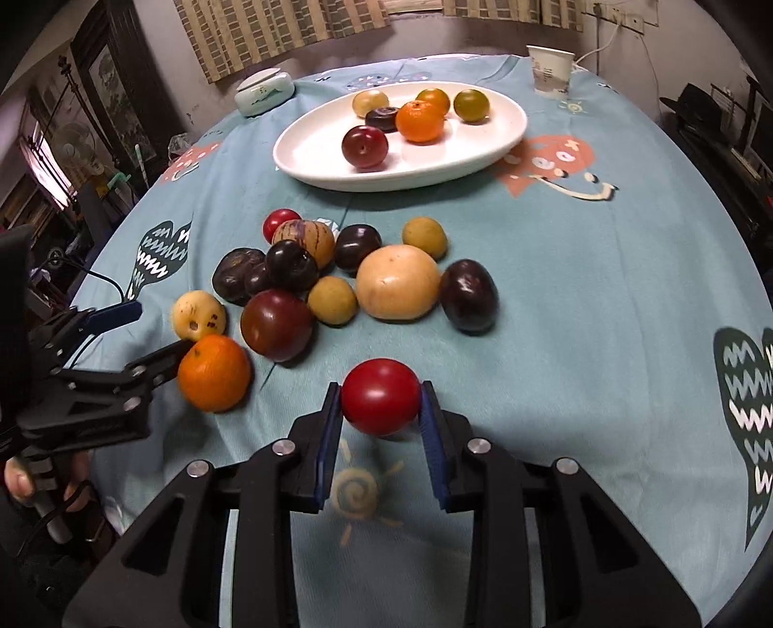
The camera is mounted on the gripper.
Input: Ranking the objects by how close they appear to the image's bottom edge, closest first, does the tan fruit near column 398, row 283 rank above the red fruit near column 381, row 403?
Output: No
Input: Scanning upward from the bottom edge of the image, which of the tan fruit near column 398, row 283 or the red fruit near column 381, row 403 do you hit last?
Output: The tan fruit
